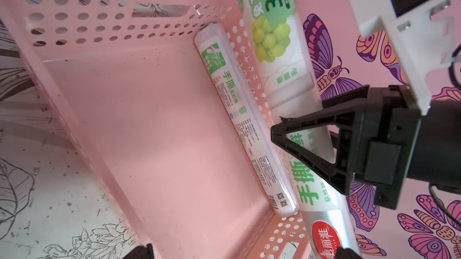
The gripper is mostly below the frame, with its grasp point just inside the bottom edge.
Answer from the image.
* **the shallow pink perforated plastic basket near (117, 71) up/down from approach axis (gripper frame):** 6.2 cm up.
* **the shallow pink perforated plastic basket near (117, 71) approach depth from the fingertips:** 16.5 cm.
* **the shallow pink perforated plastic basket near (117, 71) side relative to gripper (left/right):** Left.
